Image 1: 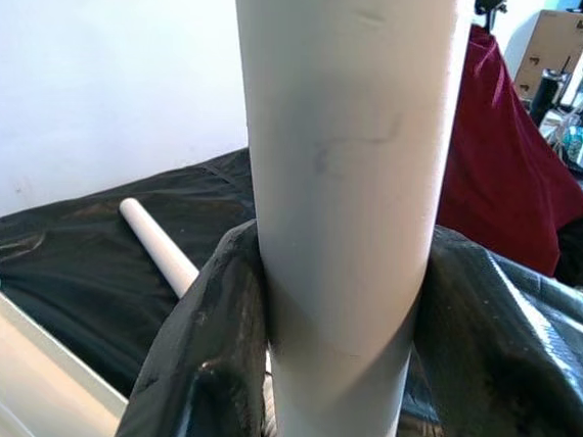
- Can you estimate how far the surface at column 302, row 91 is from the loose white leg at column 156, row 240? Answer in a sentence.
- The distance is about 51.9 centimeters.
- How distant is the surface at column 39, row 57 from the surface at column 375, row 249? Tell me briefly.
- Looks like 69.4 centimeters.
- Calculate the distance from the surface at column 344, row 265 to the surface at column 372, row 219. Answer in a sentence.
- I get 0.9 centimeters.
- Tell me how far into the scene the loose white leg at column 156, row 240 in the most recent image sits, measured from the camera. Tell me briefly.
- Somewhere near 54.6 centimeters.
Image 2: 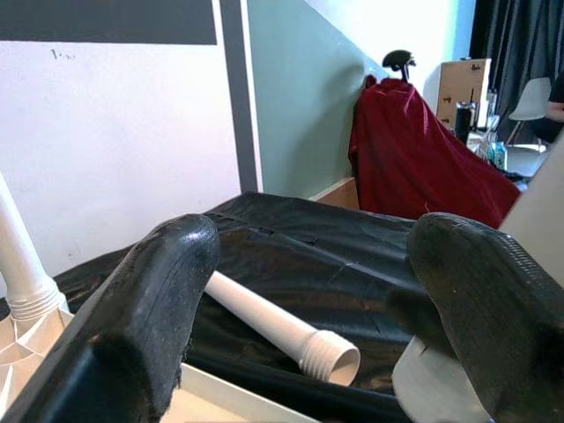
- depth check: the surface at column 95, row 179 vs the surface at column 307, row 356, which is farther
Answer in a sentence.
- The surface at column 95, row 179 is more distant.
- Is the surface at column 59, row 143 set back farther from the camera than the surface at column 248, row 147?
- No.
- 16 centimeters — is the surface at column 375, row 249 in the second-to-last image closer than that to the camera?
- Yes.
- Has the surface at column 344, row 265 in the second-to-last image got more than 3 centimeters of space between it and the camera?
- Yes.
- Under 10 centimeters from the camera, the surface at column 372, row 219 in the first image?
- Yes.
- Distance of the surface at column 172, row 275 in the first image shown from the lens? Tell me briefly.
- Somewhere near 49.1 centimeters.
